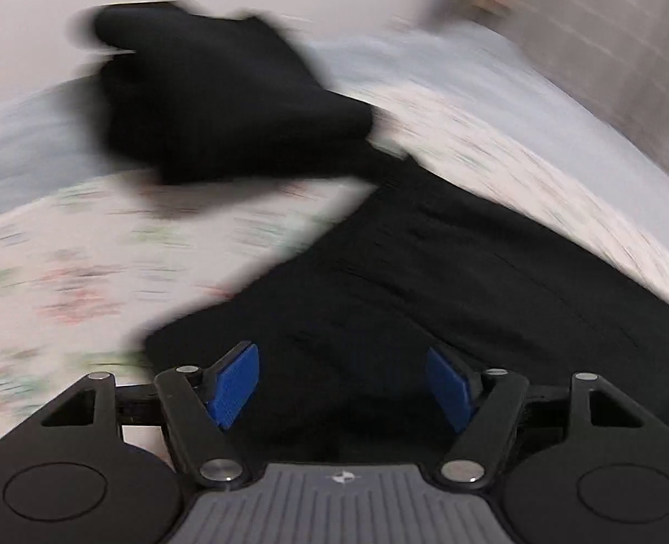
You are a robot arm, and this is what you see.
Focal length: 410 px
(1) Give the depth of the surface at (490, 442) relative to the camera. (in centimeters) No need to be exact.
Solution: Roughly 7 cm from the viewpoint.
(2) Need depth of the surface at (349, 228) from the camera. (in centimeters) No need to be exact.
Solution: Looks like 31 cm.
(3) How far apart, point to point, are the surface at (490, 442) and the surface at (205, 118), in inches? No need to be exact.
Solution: The distance is about 9 in.
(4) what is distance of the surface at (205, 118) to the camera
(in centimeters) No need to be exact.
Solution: The surface at (205, 118) sits about 23 cm away.
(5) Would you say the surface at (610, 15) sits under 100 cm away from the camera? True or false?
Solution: False.
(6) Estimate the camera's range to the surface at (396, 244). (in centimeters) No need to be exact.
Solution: 31 cm from the camera.
